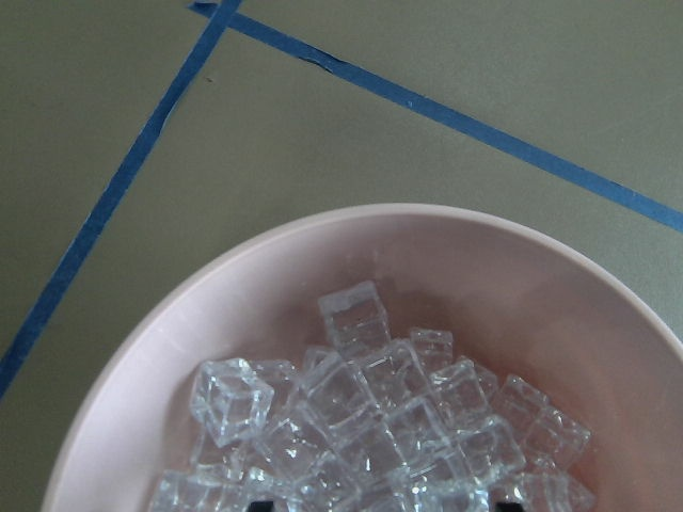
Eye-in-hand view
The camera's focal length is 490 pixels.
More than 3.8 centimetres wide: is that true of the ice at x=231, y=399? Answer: no
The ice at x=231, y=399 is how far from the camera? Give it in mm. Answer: roughly 187 millimetres
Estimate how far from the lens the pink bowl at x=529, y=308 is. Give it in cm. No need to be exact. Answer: roughly 18 centimetres
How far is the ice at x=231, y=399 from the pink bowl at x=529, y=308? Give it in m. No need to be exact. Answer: roughly 0.12 metres
